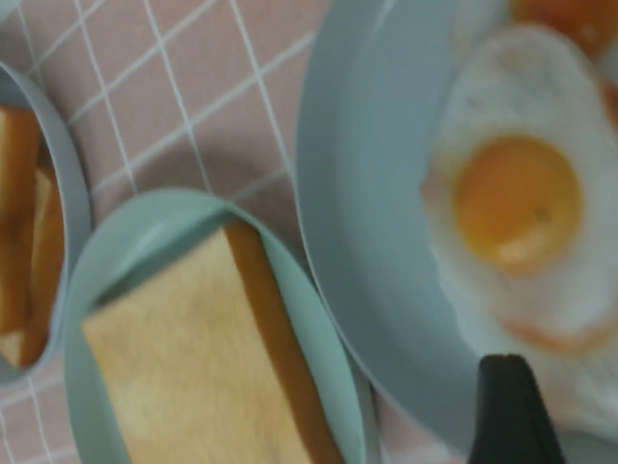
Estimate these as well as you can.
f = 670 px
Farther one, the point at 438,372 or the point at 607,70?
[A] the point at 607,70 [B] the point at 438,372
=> [B] the point at 438,372
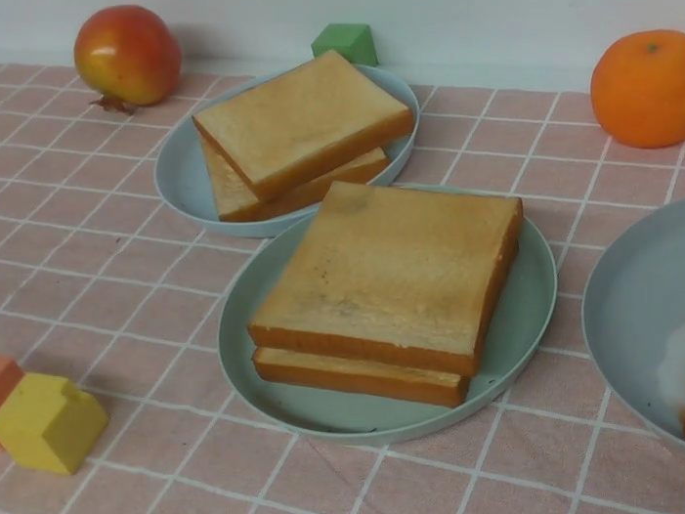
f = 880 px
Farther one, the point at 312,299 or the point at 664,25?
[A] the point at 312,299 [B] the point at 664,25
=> [B] the point at 664,25
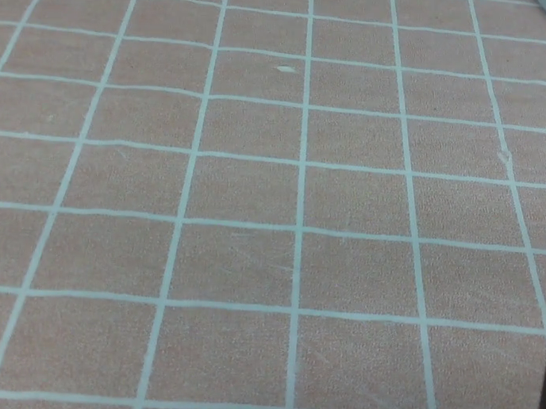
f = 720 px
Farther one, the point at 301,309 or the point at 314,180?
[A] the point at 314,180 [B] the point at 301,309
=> [A] the point at 314,180
